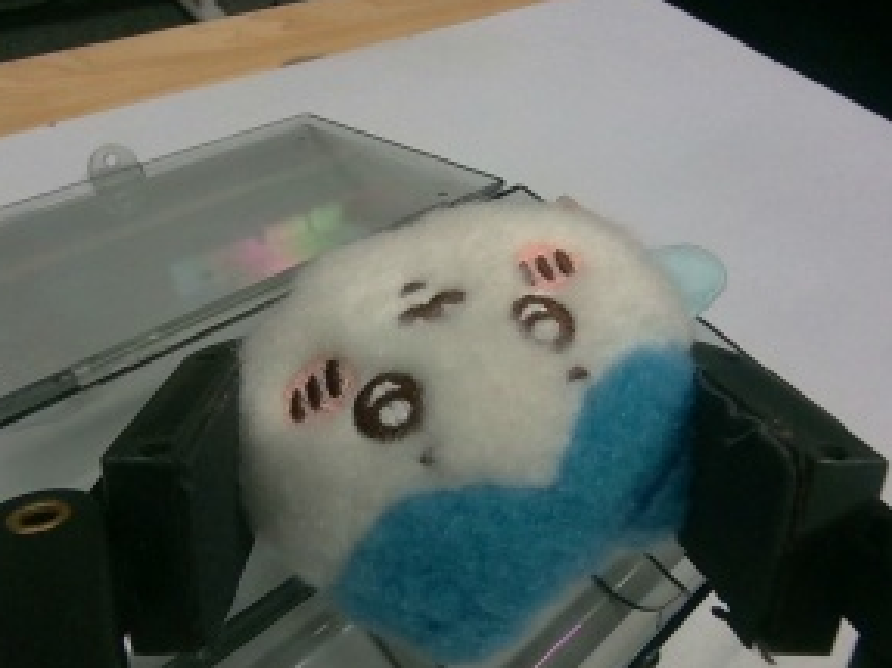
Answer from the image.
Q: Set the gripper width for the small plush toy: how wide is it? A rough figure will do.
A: 52 mm
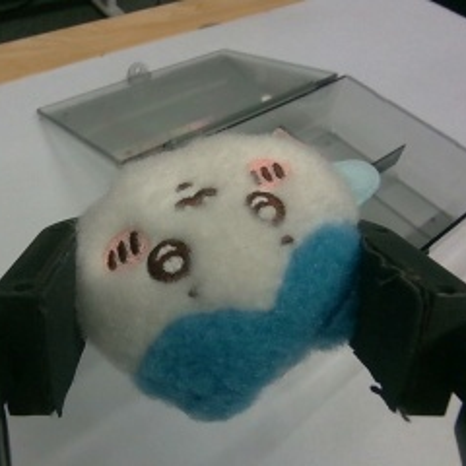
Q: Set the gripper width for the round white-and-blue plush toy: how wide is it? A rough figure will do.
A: 55 mm
